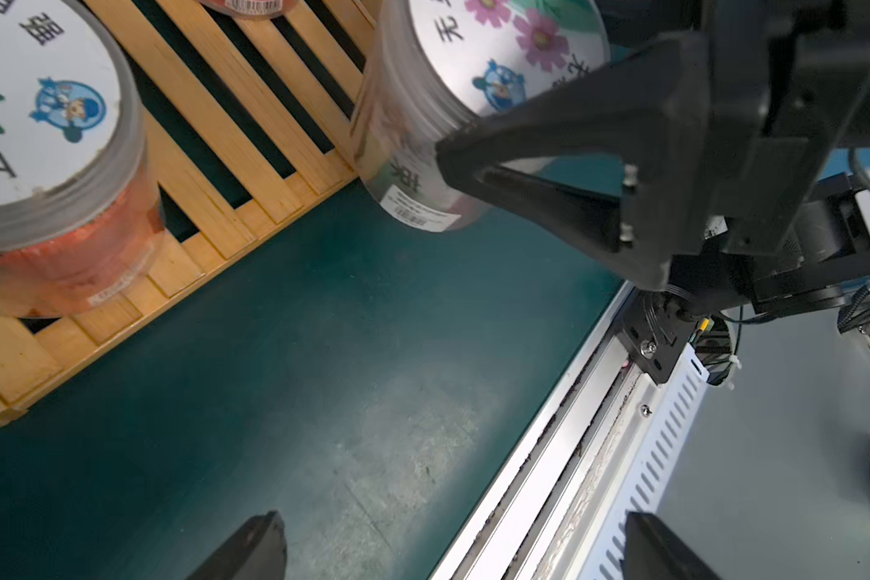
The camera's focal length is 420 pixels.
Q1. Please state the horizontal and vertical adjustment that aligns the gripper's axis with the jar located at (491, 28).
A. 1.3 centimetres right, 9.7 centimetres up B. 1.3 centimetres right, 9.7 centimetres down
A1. A

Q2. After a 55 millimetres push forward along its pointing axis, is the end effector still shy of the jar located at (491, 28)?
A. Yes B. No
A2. A

